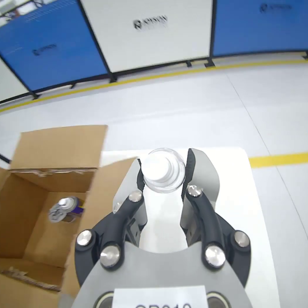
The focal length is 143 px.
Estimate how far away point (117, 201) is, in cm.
9.3
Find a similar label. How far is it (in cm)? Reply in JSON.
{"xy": [160, 297], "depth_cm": 5.2}
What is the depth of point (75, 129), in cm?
39.0
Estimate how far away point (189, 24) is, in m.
1.64
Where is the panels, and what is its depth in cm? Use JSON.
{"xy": [149, 32], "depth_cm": 170.9}
